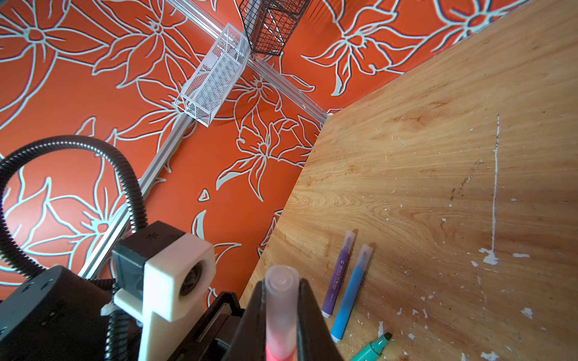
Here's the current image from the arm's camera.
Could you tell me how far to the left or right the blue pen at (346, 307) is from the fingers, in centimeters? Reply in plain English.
Measured sideways from the fingers, the position of the blue pen at (346, 307) is 9.5cm to the right.

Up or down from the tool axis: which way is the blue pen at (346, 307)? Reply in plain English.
In the end effector's frame, the vertical direction toward the blue pen at (346, 307) is down.

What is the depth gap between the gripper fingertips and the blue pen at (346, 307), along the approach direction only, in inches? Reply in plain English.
Depth-wise, along the approach, the blue pen at (346, 307) lies in front of the fingers by 4.7in.

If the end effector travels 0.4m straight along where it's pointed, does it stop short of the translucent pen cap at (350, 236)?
No.

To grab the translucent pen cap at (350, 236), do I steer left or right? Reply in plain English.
To center on the translucent pen cap at (350, 236), the arm must translate right.

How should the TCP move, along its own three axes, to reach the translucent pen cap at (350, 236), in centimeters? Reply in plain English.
Using the gripper's own axes, the move from the fingertips to the translucent pen cap at (350, 236) is 12.4cm to the right, 16.6cm down and 21.2cm forward.

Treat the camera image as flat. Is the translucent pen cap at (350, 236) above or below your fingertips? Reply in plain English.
The translucent pen cap at (350, 236) appears above the fingertips in the camera image.

